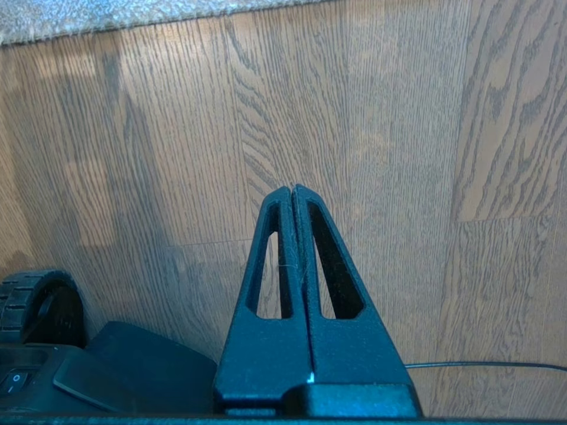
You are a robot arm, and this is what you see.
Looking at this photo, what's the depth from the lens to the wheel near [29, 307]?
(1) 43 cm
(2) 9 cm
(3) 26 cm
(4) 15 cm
(1) 43 cm
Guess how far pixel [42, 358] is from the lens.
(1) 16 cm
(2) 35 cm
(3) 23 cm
(2) 35 cm
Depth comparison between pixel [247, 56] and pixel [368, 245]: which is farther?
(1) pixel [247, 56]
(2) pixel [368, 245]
(2) pixel [368, 245]
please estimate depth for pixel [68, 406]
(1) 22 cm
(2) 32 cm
(2) 32 cm
